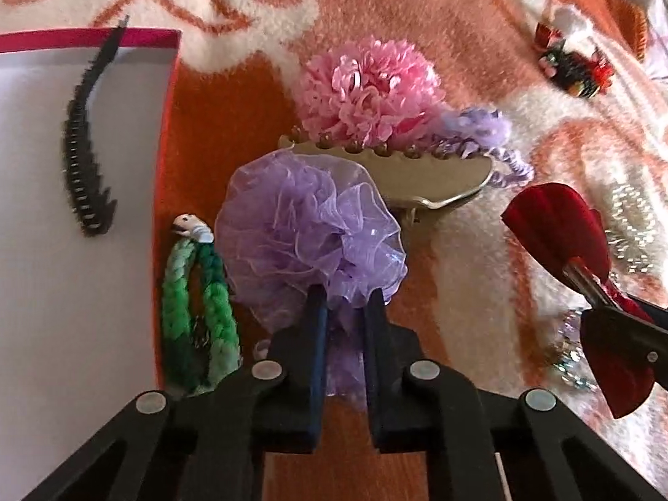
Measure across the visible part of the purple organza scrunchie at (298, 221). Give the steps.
Physical size: about 6.4 cm
Edge pixels: (215, 227), (392, 295)
Size in pixels = sqrt((392 - 215)^2 + (295 - 227)^2) = 190 px
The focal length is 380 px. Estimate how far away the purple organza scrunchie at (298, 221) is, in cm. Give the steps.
Depth = focal length * physical size / size in pixels = 380 * 6.4 / 190 = 12.8 cm
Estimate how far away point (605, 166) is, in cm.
27.6
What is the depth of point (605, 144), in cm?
29.2
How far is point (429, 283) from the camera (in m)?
0.18
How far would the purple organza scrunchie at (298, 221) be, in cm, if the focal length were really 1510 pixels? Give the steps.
Depth = focal length * physical size / size in pixels = 1510 * 6.4 / 190 = 50.9 cm
